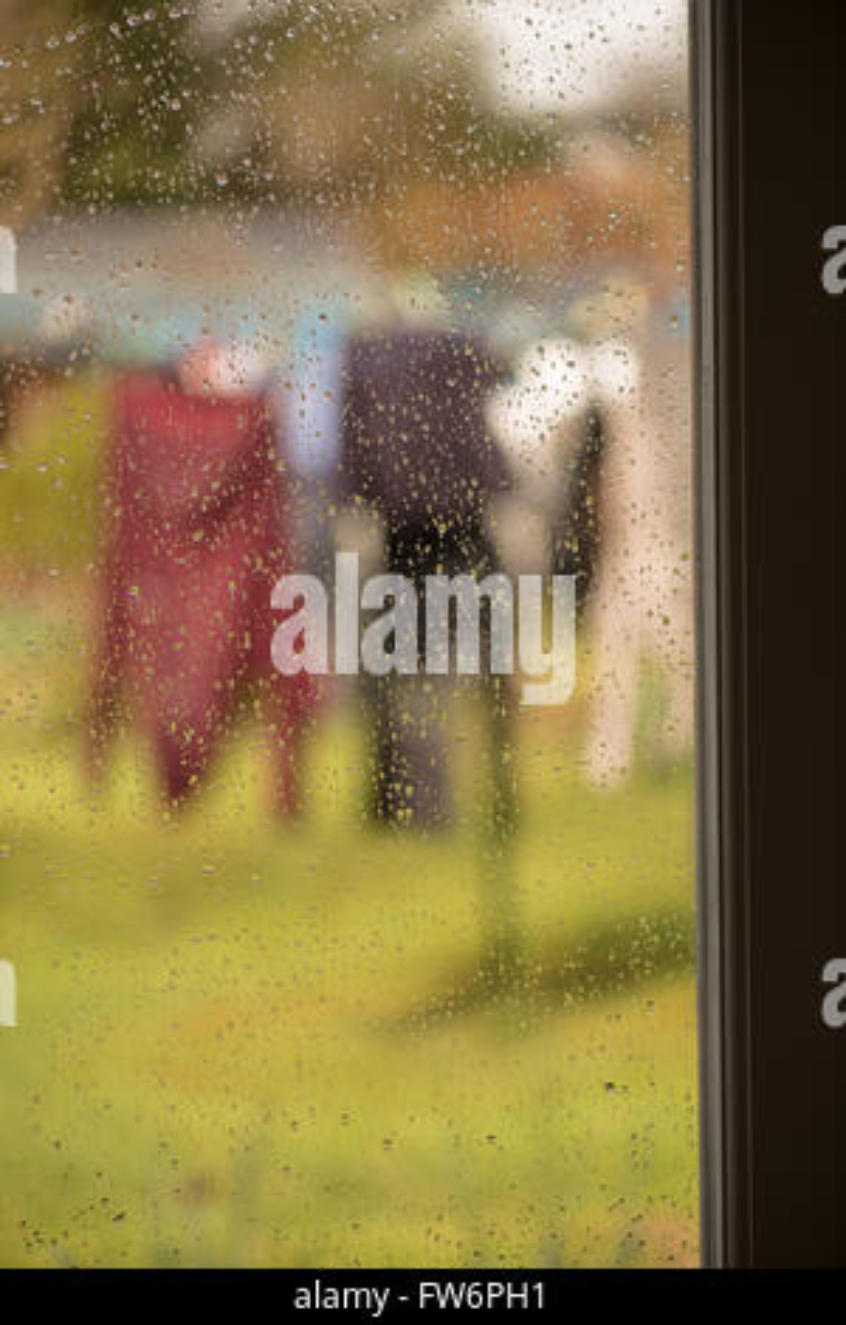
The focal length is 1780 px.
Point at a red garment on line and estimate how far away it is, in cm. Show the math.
Pixel: (193, 576)
Endpoints: (176, 384), (198, 785)
Span in the image = √((198 - 176)² + (785 - 384)²) = 402 px
True span ≈ 80.0 cm
Depth = focal length × true span / span in the image = 1780 × 80.0 / 402 = 354.2 cm
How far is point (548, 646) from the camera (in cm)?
358.6
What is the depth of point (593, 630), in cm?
359.7
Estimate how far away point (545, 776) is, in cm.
361.0
